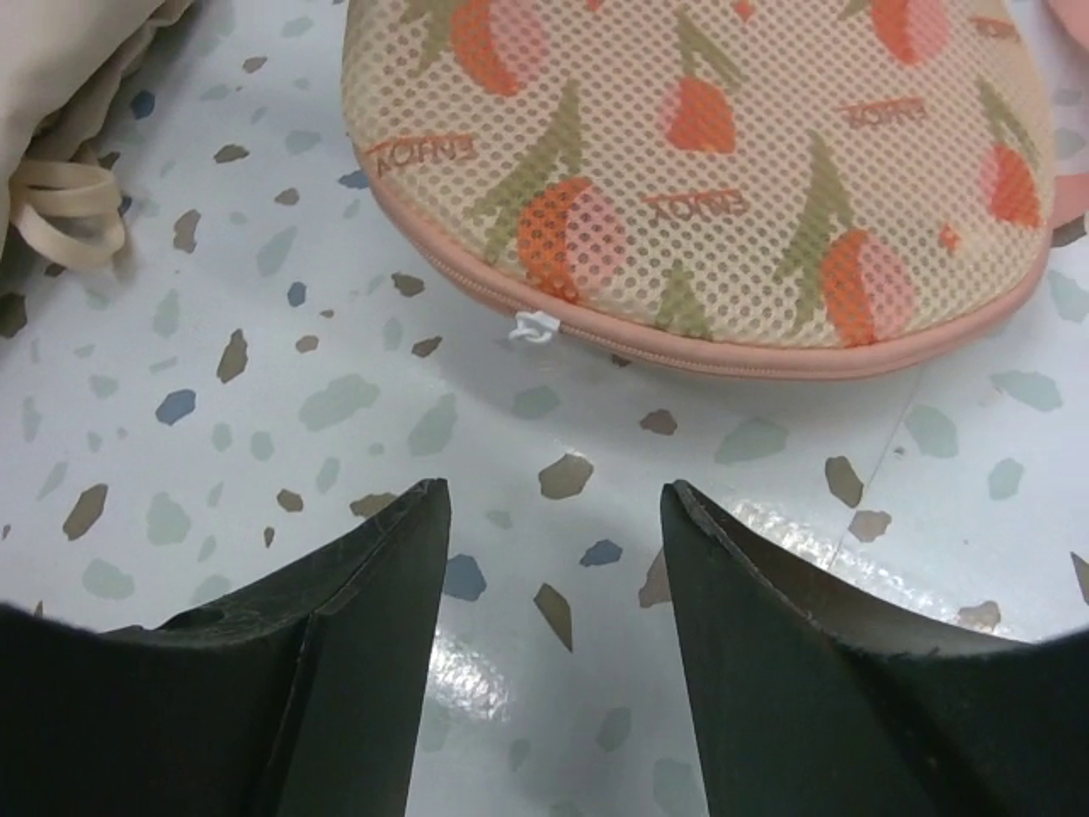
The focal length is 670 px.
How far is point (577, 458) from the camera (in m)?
0.192
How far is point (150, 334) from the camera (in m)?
0.241
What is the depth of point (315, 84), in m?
0.262
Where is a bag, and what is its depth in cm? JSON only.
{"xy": [742, 188], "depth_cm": 14.8}
